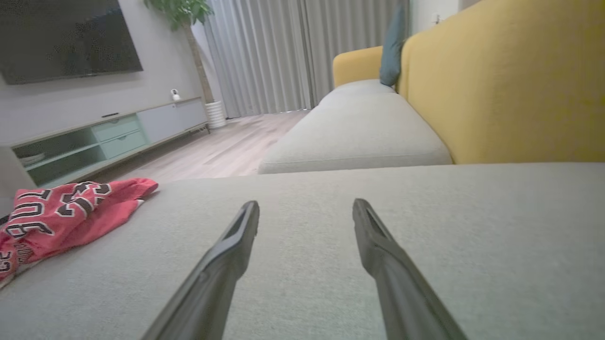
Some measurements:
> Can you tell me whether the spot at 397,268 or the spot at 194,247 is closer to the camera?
the spot at 397,268
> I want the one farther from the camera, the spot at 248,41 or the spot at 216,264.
the spot at 248,41
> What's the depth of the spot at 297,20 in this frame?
3.285 m
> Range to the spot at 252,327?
0.199 m
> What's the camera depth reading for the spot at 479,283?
0.194 m
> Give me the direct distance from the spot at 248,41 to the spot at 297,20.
0.814 m
